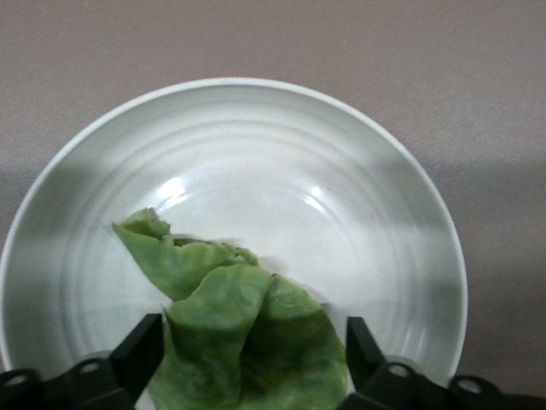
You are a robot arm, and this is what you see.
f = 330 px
- viewer distance to the surface at (310, 216): 156 millimeters.
- line length the beige plate at (376, 223) to the lettuce at (246, 338): 79 millimeters.
- the lettuce at (246, 338) observed depth: 148 millimeters.
- the beige plate at (376, 223) camera depth: 153 millimeters.
- depth reading for the surface at (55, 58): 149 millimeters.
- the surface at (514, 288) observed depth: 172 millimeters.
- the surface at (213, 60) depth value: 152 millimeters.
- the surface at (473, 114) depth estimate: 161 millimeters.
